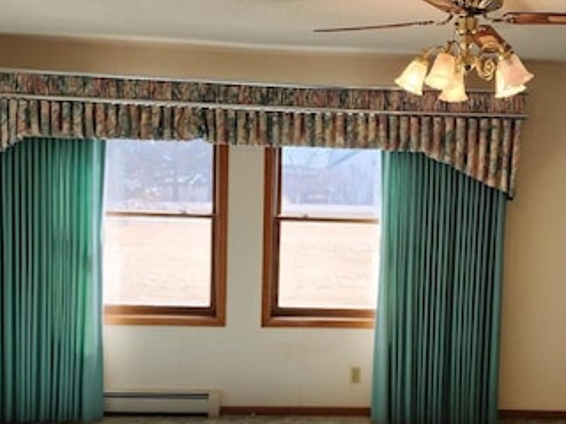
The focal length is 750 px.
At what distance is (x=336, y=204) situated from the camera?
15.8ft

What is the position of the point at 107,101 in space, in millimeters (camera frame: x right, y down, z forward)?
(-1011, -636, 4450)

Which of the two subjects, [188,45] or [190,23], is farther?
[188,45]

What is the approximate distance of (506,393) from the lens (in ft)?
15.5

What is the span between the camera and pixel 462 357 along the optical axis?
4598 mm

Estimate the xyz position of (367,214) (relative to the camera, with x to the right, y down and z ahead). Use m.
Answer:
(0.54, 0.02, 4.81)

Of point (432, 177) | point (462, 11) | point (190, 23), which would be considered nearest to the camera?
point (462, 11)

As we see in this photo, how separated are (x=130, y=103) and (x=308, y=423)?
2231mm

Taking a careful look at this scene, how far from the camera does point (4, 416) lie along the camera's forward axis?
15.2ft

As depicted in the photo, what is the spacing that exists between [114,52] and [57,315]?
1.63 meters

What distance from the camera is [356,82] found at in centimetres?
459

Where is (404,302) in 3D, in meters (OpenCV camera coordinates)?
(0.75, 0.57, 4.59)

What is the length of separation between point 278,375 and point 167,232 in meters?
1.17

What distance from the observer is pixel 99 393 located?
4.68 m

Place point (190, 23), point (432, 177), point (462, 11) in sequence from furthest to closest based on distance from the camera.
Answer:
point (432, 177) > point (190, 23) > point (462, 11)

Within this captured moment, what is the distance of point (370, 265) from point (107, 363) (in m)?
1.78

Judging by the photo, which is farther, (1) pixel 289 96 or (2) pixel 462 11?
(1) pixel 289 96

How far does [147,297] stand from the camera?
488 centimetres

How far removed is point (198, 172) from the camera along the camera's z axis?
4803 millimetres

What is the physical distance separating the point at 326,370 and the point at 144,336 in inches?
46.4

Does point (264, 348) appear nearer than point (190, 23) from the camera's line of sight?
No

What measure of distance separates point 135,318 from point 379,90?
2.08 metres

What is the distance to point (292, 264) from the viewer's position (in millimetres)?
4853
